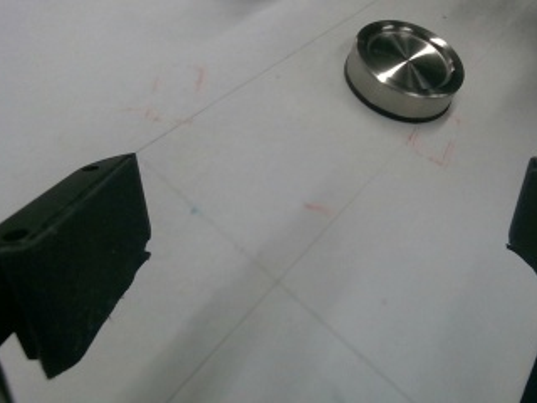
Would you mind estimating how wide the lid is? Roughly is fine.
7 centimeters
Please tell me the depth of the lid as seen from the camera. Roughly is fine.
22 centimeters
